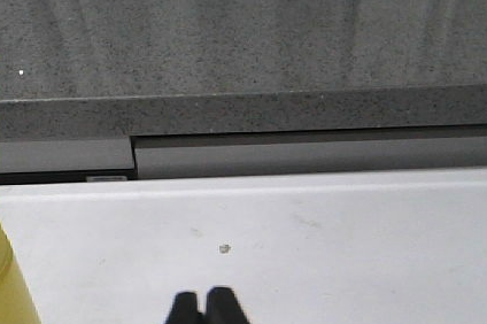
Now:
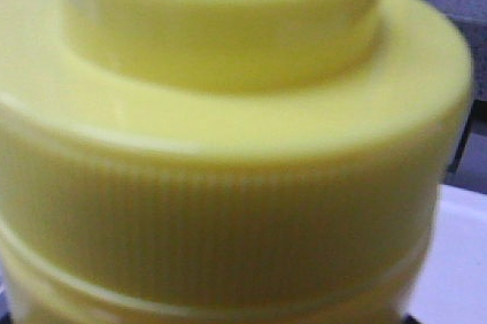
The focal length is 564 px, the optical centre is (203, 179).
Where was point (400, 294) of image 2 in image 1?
[8, 283]
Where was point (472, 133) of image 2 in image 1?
[135, 150]
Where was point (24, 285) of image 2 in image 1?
out of view
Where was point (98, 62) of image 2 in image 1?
out of view
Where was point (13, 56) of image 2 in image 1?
out of view
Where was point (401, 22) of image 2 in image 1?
out of view
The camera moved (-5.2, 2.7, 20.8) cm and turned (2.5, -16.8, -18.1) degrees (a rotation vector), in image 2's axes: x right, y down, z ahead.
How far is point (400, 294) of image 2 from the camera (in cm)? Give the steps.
Match in image 1: (8, 283)
Lens distortion: small
With the camera's turn undone = (8, 283) rotated by (-2.5, 16.8, 18.1) degrees = (153, 264)
Shift in x = 153 - 400 = -247 px
Pixels from centre = 153 - 203 = -50 px
Depth = (focal length * move right - pixels from centre * move ahead) / shift = (564 * (-5.2) - (-50) * 20.8) / (-247) = (-2932.8 - (-1040)) / (-247) = -1892.8 / (-247) = 7.7 cm
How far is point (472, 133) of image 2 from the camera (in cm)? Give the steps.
Match in image 1: (135, 150)
Lens distortion: small
With the camera's turn undone = (135, 150) rotated by (-2.5, 16.8, 18.1) degrees = (308, 181)
Shift in x = 308 - 472 = -164 px
Pixels from centre = 308 - 203 = 105 px
Depth = (focal length * move right - pixels from centre * move ahead) / shift = (564 * (-5.2) - 105 * 20.8) / (-164) = (-2932.8 - 2184) / (-164) = -5116.8 / (-164) = 31.2 cm
